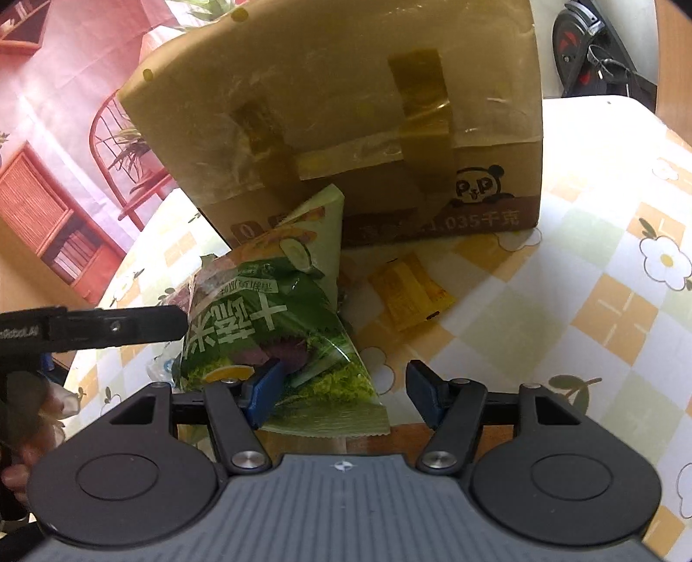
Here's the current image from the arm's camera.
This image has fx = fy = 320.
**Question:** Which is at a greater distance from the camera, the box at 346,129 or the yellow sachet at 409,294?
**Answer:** yellow sachet

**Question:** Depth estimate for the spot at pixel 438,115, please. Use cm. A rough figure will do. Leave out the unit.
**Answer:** 18

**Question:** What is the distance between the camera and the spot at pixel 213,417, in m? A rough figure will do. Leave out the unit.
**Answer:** 0.07

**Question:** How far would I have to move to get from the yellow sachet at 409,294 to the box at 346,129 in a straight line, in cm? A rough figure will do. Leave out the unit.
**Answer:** 13

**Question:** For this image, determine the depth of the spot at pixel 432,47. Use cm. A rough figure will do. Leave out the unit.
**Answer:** 14

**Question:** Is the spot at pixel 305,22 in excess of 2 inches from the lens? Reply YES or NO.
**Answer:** YES

